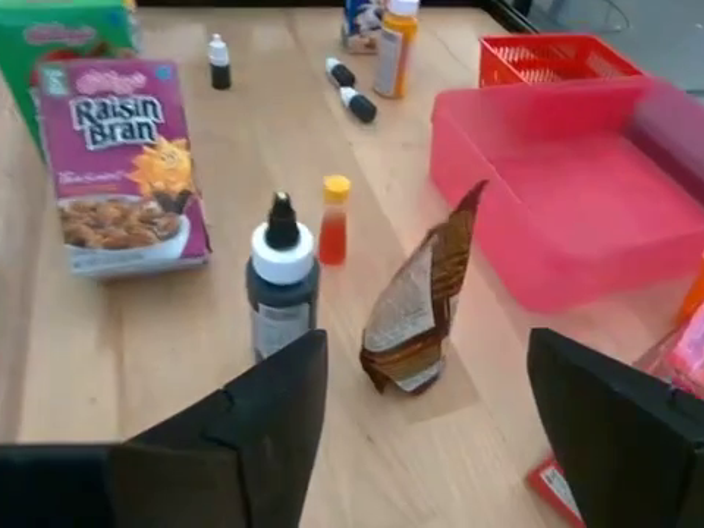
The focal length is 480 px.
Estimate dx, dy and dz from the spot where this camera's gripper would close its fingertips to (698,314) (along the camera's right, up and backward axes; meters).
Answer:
(0.116, 0.000, -0.064)

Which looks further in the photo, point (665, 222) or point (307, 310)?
point (665, 222)

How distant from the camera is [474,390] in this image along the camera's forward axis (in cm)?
27.5

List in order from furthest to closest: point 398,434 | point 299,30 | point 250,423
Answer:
1. point 299,30
2. point 398,434
3. point 250,423

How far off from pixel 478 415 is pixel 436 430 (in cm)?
2.7

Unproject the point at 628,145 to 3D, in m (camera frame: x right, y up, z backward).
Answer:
(0.284, 0.121, -0.468)

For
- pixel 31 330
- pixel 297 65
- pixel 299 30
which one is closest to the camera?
pixel 31 330

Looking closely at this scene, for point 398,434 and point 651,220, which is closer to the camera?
point 398,434

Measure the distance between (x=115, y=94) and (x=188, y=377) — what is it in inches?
6.60

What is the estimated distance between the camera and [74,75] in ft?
0.908

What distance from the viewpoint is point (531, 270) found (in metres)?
0.293

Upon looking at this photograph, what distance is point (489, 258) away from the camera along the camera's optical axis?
33.9 centimetres

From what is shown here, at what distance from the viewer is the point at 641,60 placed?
268.6cm

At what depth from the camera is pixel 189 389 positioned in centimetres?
26.1

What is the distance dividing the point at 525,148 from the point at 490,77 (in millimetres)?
93

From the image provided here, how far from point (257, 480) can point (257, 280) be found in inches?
6.20

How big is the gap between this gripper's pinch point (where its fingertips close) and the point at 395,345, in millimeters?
133

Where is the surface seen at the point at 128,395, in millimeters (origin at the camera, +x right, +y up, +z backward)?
(-118, -69, -256)

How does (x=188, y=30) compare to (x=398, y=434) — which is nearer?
(x=398, y=434)

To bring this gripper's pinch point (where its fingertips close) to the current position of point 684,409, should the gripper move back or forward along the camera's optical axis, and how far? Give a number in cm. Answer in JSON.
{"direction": "back", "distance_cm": 4.4}

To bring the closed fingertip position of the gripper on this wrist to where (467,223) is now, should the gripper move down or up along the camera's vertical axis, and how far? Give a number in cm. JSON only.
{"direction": "up", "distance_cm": 3.8}

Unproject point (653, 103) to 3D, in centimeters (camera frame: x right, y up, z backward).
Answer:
(29.2, 15.6, -44.0)

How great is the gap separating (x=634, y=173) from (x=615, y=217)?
82 millimetres

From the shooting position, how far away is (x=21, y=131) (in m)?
0.394

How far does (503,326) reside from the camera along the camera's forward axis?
1.012 ft

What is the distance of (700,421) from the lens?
2.38 inches

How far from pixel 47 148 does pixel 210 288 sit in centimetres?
11.7
